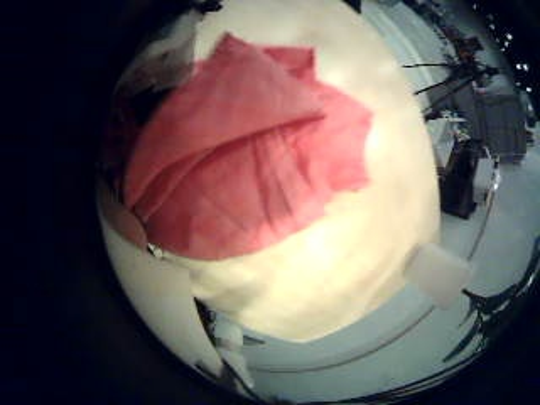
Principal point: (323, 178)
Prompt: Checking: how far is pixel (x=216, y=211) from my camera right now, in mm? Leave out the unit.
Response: 140

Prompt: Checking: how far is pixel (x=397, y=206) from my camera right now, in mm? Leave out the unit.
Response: 258

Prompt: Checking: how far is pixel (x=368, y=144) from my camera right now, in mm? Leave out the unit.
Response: 214

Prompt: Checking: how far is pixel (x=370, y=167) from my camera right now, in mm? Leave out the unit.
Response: 221

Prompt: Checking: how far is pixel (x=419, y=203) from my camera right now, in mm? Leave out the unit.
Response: 286

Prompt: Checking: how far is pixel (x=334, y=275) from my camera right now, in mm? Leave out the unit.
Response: 236

